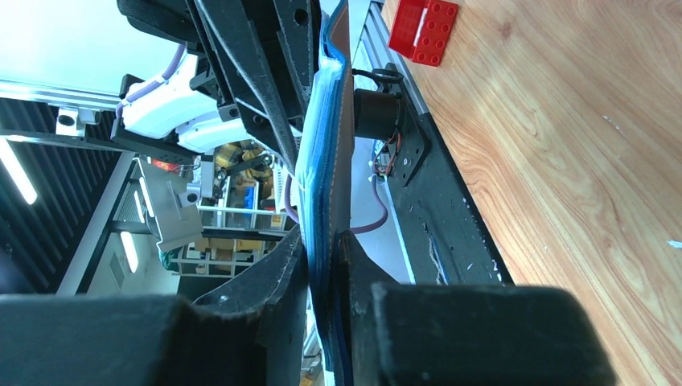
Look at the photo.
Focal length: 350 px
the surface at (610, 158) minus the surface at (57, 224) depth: -143 inches
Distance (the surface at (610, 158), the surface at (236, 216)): 200 inches
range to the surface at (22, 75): 27 inches
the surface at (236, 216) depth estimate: 196 inches
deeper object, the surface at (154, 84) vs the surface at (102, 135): the surface at (102, 135)
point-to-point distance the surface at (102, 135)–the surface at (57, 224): 159 inches
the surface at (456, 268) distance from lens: 13 inches
